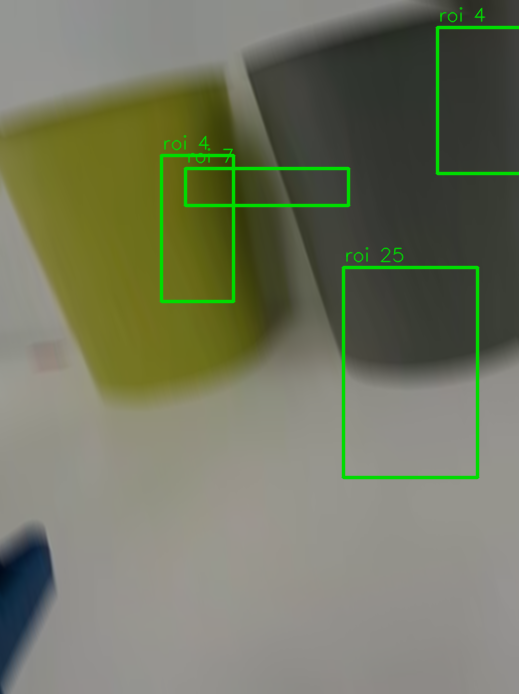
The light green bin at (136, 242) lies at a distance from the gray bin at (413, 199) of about 21 cm.
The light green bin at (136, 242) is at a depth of 53 cm.
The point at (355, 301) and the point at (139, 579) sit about 24 cm from each other.
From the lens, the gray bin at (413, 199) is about 43 cm away.
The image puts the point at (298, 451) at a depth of 43 cm.
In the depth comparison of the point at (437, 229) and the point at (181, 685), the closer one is the point at (181, 685).
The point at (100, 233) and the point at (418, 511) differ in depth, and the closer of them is the point at (418, 511).
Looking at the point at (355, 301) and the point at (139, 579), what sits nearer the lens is the point at (139, 579).
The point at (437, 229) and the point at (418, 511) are 19 cm apart.
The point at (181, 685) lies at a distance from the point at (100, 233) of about 35 cm.
